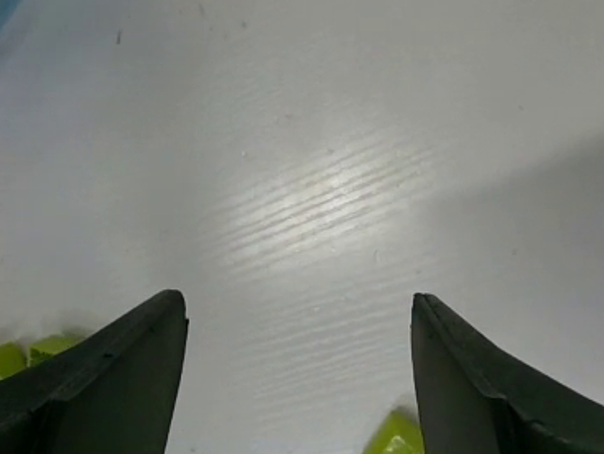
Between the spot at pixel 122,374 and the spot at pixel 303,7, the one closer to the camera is the spot at pixel 122,374.
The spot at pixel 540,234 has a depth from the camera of twenty-six centimetres.
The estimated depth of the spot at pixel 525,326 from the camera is twenty-seven centimetres.
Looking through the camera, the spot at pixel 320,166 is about twenty-nine centimetres away.
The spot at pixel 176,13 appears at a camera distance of thirty-one centimetres.
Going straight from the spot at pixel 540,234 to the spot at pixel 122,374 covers twenty centimetres.
